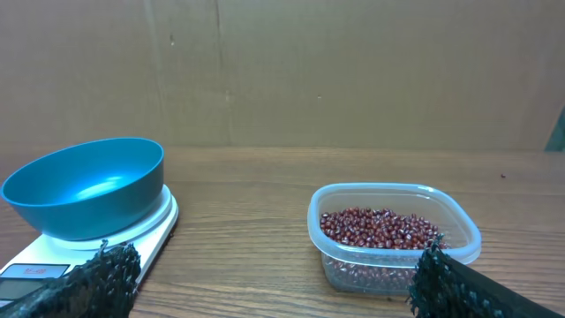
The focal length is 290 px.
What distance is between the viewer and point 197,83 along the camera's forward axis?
591mm

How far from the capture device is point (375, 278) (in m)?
0.263

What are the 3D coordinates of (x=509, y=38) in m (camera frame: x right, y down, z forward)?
(0.413, -0.214, 0.511)

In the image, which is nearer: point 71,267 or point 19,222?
point 71,267

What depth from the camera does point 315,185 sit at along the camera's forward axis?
1.596 ft

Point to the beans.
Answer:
[380, 227]

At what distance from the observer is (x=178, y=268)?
330 millimetres

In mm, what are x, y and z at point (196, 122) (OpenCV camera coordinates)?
(-184, -78, 630)

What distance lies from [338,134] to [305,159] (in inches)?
3.94

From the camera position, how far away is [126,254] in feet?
0.287

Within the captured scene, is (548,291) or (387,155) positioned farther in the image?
(387,155)

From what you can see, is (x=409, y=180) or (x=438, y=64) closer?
(x=409, y=180)

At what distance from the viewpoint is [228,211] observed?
424 mm

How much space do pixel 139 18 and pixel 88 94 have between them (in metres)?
0.211

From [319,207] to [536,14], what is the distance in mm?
530

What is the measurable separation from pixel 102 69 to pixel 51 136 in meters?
0.234

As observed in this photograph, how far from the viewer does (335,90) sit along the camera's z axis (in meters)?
0.576

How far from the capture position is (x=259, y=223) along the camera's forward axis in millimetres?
397
